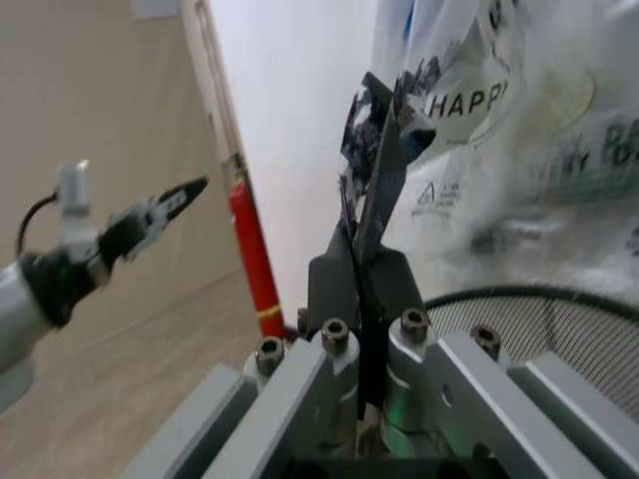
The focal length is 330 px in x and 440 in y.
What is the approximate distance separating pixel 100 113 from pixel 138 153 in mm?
253

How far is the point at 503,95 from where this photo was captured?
0.378 meters

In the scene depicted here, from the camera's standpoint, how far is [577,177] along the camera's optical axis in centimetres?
33.6

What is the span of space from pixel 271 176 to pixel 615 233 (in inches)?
28.70

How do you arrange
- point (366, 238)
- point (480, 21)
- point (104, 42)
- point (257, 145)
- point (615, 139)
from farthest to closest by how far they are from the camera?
point (104, 42), point (257, 145), point (480, 21), point (615, 139), point (366, 238)

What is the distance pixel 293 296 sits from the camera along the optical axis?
0.958 meters

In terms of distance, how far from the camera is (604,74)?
0.297m

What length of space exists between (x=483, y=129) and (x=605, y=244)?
16.1 centimetres

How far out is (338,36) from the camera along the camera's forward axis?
59.7 cm

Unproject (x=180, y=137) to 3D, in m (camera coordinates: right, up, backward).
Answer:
(-0.862, 0.500, -2.037)

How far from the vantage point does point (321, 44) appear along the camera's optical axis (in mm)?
635

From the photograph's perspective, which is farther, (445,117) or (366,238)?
(445,117)

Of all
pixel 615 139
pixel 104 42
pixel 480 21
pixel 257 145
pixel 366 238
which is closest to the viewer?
pixel 366 238

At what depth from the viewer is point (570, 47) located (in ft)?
1.022

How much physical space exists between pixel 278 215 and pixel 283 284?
0.558 ft

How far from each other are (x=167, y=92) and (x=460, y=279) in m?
2.088

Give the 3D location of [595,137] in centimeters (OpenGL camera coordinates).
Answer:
(27.4, 7.8, -31.5)

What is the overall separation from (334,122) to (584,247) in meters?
0.443

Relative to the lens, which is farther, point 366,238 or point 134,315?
point 134,315

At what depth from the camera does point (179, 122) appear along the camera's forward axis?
203.7 centimetres

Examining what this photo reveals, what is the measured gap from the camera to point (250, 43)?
82.1cm

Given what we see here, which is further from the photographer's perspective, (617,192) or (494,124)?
(494,124)

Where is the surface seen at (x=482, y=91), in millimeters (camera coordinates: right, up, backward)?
(206, 141, -399)
